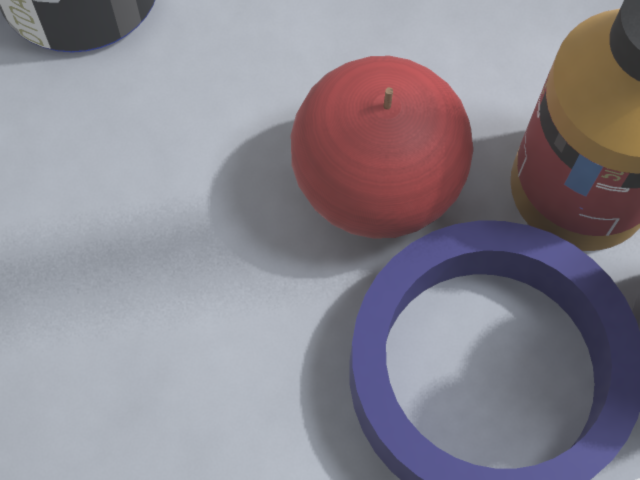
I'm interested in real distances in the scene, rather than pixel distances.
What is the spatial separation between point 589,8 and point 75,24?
0.678ft

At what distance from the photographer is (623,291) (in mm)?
403

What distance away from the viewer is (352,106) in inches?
14.35

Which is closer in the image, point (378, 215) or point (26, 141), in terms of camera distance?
point (378, 215)

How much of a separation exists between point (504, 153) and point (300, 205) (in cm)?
8.2

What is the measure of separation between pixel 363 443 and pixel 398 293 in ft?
0.177

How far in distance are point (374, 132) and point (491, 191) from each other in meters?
0.076

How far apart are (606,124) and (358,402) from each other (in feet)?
0.399

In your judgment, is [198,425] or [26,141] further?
[26,141]

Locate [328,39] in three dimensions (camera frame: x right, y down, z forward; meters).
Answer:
(0.003, -0.081, 0.442)

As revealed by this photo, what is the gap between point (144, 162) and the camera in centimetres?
42.0

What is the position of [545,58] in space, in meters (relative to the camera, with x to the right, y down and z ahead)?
(0.091, -0.073, 0.440)

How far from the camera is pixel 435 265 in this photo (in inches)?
14.97

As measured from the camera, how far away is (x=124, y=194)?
41.5 cm

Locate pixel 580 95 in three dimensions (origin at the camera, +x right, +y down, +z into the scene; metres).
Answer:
(0.080, -0.044, 0.337)

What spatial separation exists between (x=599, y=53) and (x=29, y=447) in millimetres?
230

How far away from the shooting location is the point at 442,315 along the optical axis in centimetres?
39.9

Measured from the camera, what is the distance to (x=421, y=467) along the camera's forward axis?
35.4 centimetres

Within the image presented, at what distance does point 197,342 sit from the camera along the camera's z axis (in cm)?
39.4

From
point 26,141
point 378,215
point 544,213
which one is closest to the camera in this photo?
point 378,215

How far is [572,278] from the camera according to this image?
0.379 meters

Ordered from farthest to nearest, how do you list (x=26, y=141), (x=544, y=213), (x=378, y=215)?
(x=26, y=141)
(x=544, y=213)
(x=378, y=215)
